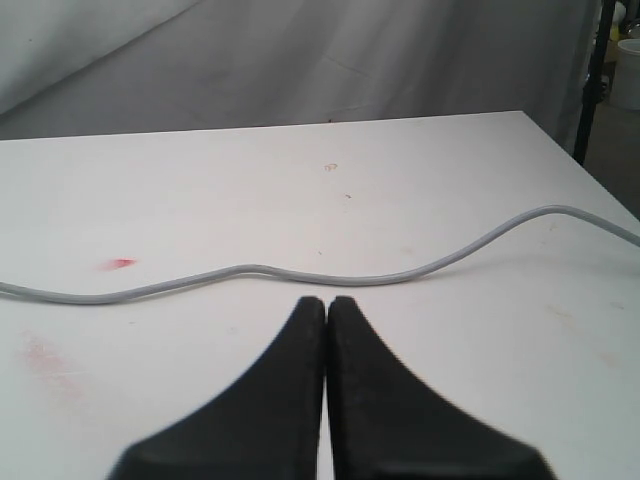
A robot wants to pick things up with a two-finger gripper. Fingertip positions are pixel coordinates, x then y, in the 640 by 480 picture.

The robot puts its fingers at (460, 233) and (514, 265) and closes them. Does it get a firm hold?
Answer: Yes

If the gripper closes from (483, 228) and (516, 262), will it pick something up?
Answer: Yes

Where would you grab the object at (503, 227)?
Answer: [[471, 230], [521, 261]]

